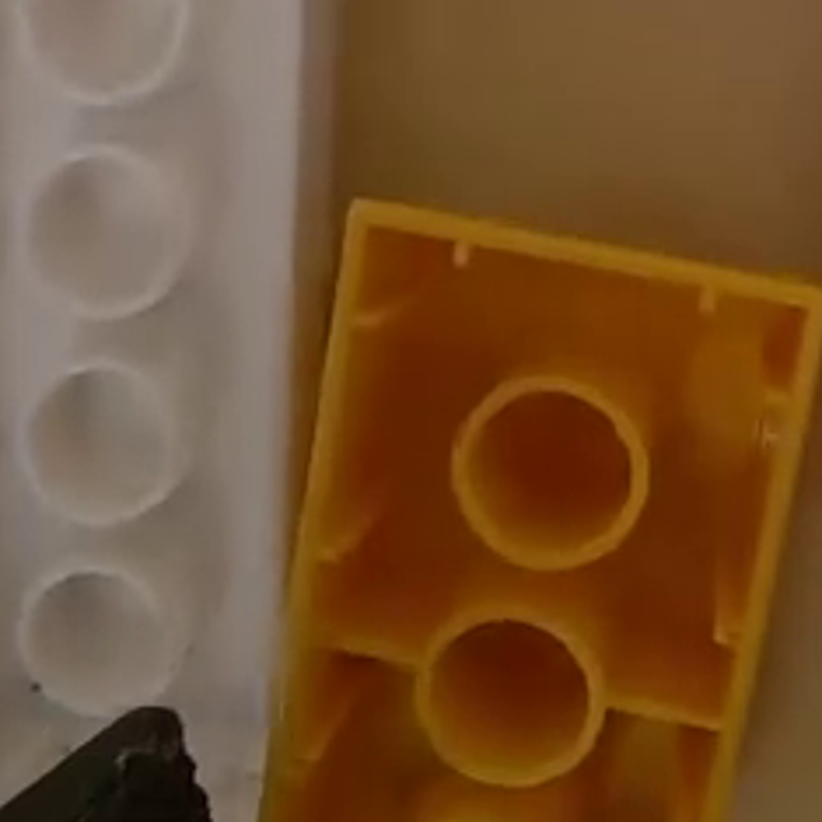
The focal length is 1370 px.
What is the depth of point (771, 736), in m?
0.118
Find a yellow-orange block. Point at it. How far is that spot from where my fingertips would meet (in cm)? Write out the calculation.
Where the fingertips would meet: at (596, 788), depth ≈ 9.5 cm
Yellow-orange block: at (554, 456), depth ≈ 10.0 cm
Ahead = object depth - fingertip depth = 10.0 - 9.5 = 0.5 cm
Right of the fingertips ≈ -0.3 cm
Down from the fingertips ≈ -2.2 cm
Total distance = sqrt(ahead^2 + right^2 + down^2) = sqrt(0.5^2 + (-0.3)^2 + (-2.2)^2) = 2.3 cm
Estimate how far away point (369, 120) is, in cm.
11.4
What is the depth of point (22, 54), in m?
0.106
